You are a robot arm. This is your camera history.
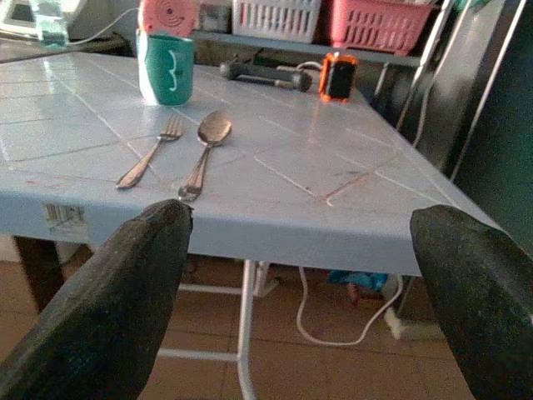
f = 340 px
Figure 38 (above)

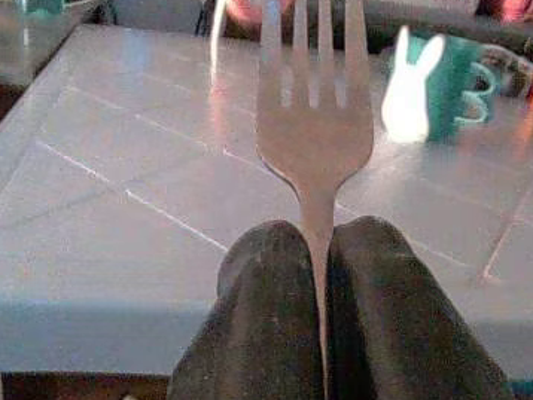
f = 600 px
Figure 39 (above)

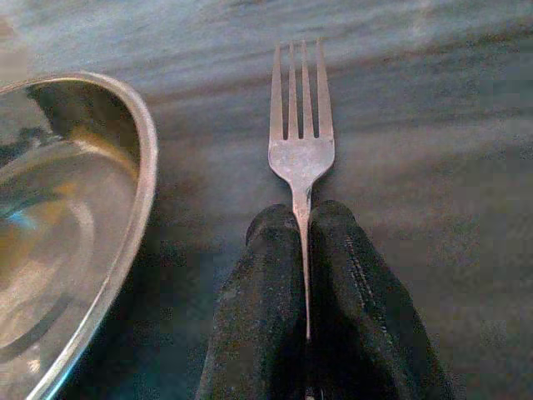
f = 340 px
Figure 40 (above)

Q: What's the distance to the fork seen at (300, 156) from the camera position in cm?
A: 11.8
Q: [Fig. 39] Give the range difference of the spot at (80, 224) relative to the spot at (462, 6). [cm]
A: -67.2
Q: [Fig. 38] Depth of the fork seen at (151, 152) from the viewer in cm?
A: 35.8
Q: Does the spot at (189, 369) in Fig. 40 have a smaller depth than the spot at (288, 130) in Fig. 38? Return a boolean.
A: True
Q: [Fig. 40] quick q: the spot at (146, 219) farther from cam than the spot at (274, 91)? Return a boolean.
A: False
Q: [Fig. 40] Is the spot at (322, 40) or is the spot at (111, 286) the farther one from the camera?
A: spot at (322, 40)
